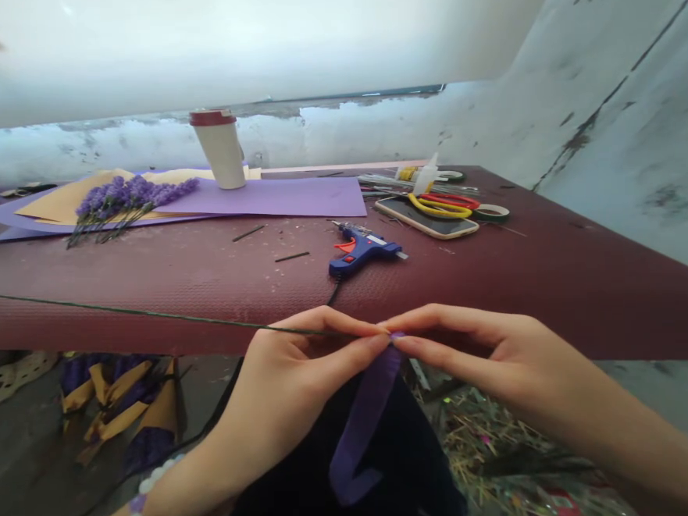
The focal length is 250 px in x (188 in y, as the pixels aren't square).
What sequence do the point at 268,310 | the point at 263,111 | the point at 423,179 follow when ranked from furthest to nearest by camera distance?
the point at 263,111 → the point at 423,179 → the point at 268,310

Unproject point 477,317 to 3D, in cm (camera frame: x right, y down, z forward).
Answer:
(7.4, 4.5, 16.6)

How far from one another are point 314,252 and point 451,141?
2.328 feet

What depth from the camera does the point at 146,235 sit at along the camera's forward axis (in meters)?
0.36

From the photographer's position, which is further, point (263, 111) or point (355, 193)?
point (263, 111)

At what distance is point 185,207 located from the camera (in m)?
0.43

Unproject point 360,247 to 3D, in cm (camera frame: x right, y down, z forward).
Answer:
(2.0, -1.8, 33.6)

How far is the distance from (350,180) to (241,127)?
36.4cm

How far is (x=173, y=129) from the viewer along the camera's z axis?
56.8 centimetres

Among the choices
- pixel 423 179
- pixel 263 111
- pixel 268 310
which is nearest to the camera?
pixel 268 310

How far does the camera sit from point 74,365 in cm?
81.4

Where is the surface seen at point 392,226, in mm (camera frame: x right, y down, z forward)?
(74, -67, 423)

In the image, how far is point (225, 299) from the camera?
0.27 m

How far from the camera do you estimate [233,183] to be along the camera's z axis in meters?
0.51

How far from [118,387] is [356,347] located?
1.17m

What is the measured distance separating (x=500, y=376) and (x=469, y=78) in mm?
845

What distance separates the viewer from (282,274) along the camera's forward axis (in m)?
0.31

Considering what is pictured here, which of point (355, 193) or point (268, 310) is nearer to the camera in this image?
point (268, 310)

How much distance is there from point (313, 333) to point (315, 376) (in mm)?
31

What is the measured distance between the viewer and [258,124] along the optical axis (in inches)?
24.20

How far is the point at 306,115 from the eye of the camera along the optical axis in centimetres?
62.6

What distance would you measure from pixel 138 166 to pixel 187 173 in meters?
0.26
